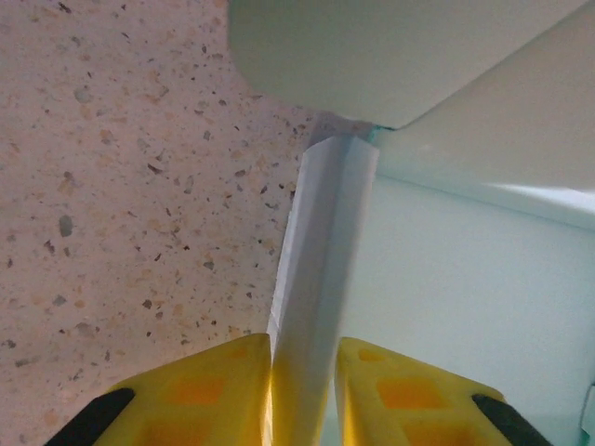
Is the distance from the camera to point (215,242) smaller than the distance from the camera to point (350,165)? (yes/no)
no
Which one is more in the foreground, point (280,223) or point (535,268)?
point (280,223)
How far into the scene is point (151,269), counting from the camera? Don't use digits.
four inches
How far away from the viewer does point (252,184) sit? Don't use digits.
four inches
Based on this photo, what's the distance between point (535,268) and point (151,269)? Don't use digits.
five inches
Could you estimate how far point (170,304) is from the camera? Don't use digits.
four inches
